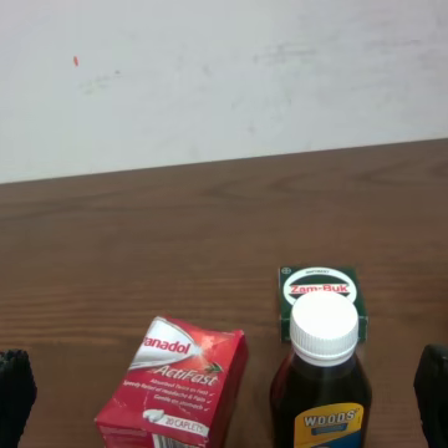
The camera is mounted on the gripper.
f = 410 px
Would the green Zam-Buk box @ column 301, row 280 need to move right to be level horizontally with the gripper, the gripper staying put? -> No
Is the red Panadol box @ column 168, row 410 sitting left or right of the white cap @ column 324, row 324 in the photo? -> Left
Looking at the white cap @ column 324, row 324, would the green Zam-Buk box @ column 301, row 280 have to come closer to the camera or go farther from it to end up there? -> Closer
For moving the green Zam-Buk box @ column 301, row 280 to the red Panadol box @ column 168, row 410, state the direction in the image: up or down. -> Down
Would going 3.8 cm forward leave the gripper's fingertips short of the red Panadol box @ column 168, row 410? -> Yes
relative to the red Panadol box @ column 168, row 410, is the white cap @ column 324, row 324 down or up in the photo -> Up
